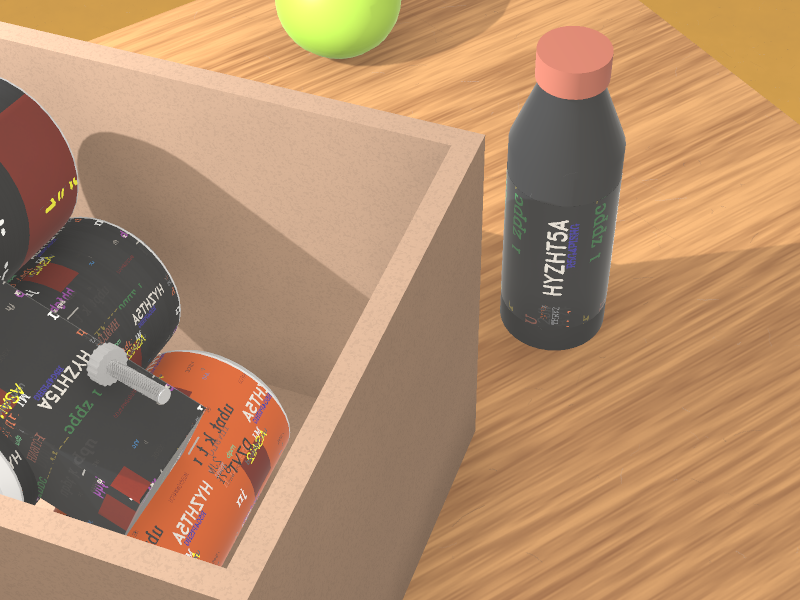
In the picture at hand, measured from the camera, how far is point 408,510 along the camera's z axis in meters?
0.54

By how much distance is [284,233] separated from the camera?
1.870ft

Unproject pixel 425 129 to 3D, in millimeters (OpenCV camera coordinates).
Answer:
(9, -60, 510)

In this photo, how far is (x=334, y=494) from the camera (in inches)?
17.29

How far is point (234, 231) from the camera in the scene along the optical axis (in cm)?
58.0

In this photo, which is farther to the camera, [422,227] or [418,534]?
[418,534]

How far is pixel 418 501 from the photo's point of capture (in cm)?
55.7

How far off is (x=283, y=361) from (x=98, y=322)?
11.3cm

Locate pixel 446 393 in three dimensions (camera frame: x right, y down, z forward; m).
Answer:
(0.018, 0.036, 0.556)

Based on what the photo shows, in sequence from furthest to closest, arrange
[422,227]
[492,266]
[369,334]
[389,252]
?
1. [492,266]
2. [389,252]
3. [422,227]
4. [369,334]

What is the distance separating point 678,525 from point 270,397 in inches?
6.93

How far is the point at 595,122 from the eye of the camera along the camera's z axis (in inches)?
22.66

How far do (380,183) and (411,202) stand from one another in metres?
0.01

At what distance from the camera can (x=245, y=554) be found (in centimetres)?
39.3

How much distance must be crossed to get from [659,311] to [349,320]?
0.540 feet

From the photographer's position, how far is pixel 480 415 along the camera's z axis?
63.8 centimetres

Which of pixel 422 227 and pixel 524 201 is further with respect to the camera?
pixel 524 201

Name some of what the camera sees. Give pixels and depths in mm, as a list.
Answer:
- bolt (116, 368): 497 mm
